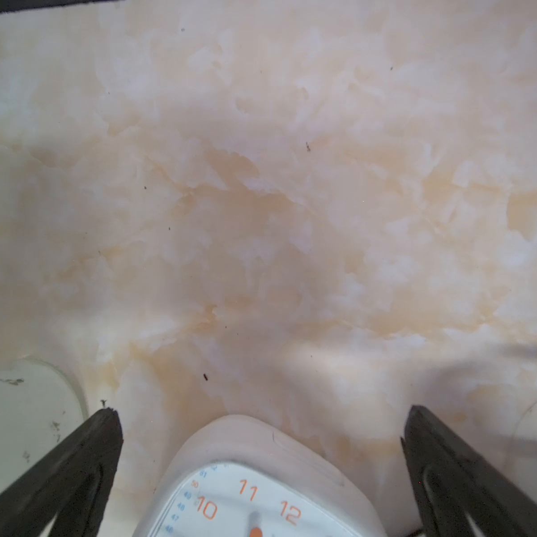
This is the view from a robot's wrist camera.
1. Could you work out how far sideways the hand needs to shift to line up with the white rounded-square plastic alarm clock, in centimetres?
left by 0.4
